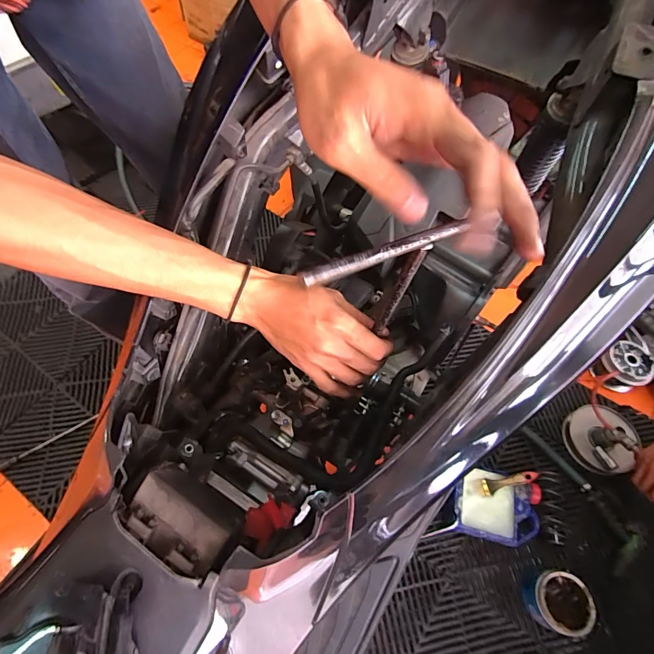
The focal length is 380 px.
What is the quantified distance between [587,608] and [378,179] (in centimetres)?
86.7

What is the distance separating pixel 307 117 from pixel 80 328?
1.046m

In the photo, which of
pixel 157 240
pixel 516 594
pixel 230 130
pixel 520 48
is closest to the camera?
pixel 157 240

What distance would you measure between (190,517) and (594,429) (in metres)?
0.930

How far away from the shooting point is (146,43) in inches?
18.82

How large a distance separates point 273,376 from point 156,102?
1.357 feet

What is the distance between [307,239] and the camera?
62.7cm

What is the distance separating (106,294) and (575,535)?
1068mm

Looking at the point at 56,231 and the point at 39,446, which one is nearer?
the point at 56,231

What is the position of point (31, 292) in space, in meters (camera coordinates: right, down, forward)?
(-0.836, -0.097, 1.069)

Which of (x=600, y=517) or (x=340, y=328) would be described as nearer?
(x=340, y=328)

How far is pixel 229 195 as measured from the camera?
444mm

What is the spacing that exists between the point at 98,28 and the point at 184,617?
612 mm

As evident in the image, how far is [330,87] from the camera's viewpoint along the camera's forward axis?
0.678 ft

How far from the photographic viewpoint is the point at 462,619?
2.444 feet

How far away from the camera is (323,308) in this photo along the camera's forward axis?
1.095ft

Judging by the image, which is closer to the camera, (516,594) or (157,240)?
(157,240)

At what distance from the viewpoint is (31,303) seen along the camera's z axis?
105.7 centimetres

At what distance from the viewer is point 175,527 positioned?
1.052ft

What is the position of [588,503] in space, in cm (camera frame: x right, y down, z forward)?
(59.9, 40.3, 86.5)

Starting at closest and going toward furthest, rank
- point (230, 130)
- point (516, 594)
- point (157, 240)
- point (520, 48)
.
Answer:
point (157, 240), point (230, 130), point (520, 48), point (516, 594)

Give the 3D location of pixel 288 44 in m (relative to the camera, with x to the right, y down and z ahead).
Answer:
(-0.024, -0.173, 0.231)

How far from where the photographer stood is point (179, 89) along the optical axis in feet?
1.784
